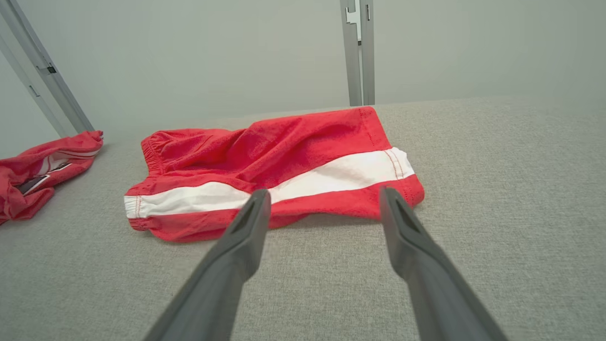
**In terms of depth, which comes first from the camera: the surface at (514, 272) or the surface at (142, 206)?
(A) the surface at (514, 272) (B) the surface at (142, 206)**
A

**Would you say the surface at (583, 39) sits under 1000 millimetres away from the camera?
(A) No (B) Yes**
B

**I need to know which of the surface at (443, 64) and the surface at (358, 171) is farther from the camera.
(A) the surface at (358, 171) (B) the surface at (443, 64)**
B

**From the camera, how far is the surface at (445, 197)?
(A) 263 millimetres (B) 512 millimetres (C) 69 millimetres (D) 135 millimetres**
A

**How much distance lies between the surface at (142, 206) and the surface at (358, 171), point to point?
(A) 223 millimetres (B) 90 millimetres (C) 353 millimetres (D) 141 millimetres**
A

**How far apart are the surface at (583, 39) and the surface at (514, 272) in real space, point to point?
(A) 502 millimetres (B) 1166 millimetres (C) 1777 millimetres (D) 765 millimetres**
D

